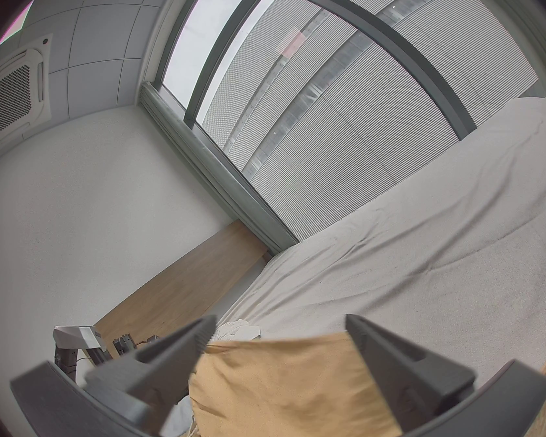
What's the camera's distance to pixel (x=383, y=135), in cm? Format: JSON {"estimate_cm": 78.2}
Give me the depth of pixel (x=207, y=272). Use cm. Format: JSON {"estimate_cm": 110.2}
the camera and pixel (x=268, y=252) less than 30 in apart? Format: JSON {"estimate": false}
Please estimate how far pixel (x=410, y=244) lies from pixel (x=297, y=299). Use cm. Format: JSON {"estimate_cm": 38.1}
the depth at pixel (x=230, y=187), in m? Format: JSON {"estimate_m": 1.353}
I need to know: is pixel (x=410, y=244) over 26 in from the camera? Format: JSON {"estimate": false}
